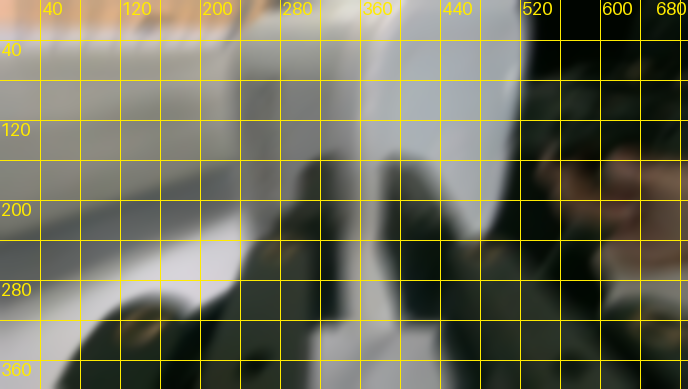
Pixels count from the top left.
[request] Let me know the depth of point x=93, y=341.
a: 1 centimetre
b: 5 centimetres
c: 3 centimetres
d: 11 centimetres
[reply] b
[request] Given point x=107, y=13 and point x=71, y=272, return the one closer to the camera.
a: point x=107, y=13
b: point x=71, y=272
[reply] b
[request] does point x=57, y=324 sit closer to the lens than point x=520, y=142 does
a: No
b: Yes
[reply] a
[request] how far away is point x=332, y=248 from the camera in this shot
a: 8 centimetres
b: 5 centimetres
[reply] a
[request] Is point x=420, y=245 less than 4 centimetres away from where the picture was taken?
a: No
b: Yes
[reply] a
